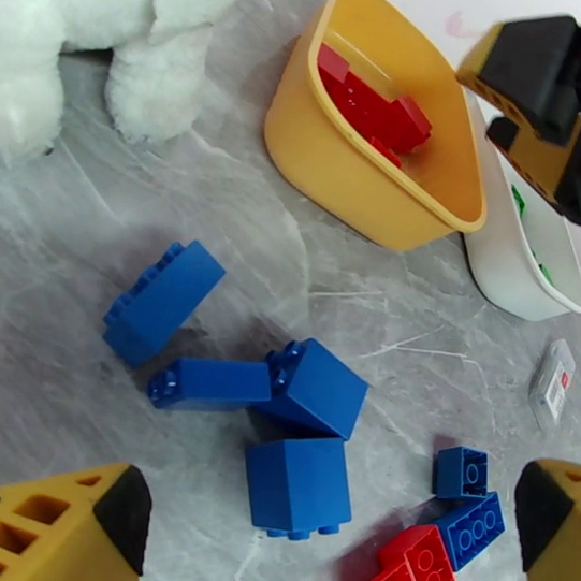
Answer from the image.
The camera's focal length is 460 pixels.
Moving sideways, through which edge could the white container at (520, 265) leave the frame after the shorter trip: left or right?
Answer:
Right.
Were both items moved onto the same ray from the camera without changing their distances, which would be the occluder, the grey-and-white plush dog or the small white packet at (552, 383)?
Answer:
The grey-and-white plush dog.
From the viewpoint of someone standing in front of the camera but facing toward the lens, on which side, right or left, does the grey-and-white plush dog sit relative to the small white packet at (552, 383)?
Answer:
Right.
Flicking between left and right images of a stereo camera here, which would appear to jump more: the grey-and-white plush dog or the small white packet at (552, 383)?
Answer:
The grey-and-white plush dog.
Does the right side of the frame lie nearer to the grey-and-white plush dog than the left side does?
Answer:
No.
